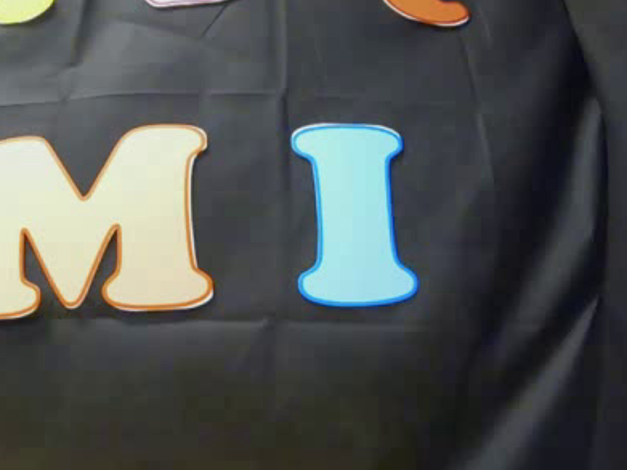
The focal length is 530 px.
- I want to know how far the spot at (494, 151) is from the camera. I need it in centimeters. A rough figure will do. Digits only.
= 84
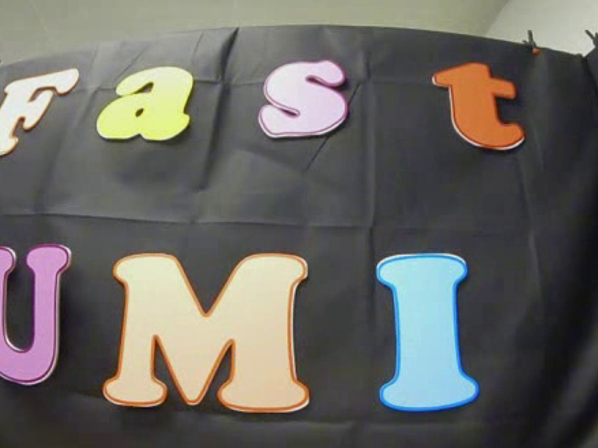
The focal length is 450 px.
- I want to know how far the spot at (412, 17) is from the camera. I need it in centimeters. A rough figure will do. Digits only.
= 234
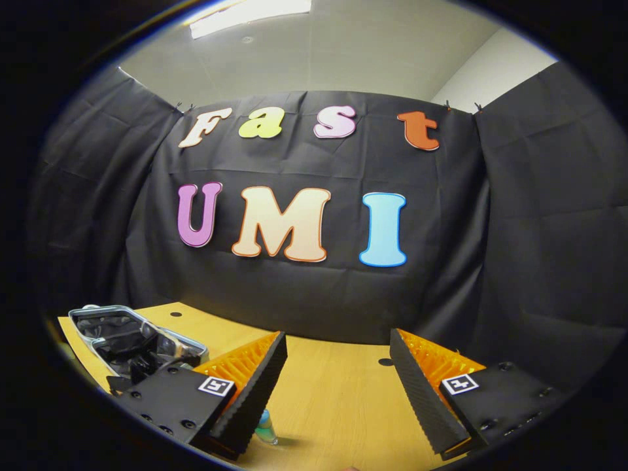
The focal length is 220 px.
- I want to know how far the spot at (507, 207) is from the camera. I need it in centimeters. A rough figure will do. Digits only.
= 57
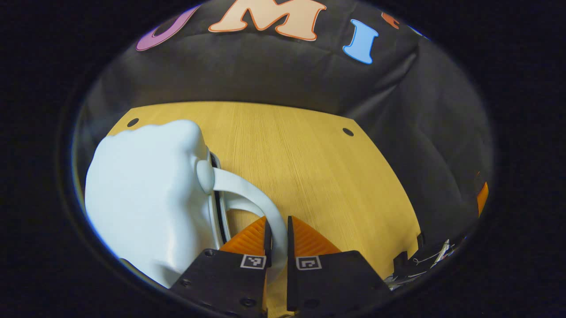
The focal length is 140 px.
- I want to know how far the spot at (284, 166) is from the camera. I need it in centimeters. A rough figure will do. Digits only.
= 34
